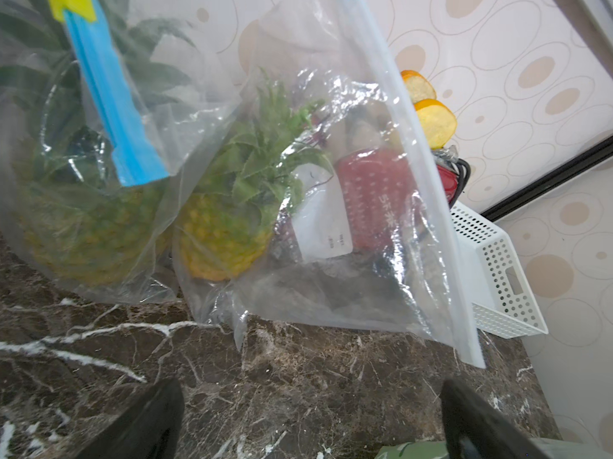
For point <377, 105> versus point <611, 408>, the deeper object is point <611, 408>.
Depth-wise, of point <75, 234> and point <420, 277>, the nearer is point <420, 277>.
Point <175, 356> lies at roughly twenty-nine centimetres from the camera.
The estimated depth of point <317, 368> from the camera is thirty-six centimetres.
In camera coordinates, point <457, 285> has a depth of sixteen centimetres.
The distance separating point <420, 277> and point <75, 234> is roughly twenty-three centimetres.
